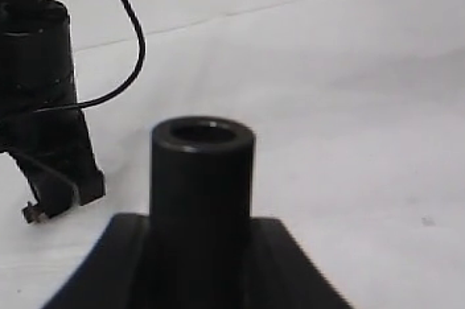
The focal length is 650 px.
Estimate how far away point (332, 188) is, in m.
0.439
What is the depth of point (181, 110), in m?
0.604
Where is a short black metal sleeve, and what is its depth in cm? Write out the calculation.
Location: (202, 157)
Edges: (150, 224), (248, 228)
Apparent size = √((248 − 150)² + (228 − 224)²) = 98 px
Real size ≈ 1.6 cm
Distance from the camera = focal length × real size ÷ apparent size = 650 × 1.6 ÷ 98 = 10.6 cm
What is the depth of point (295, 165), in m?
0.473
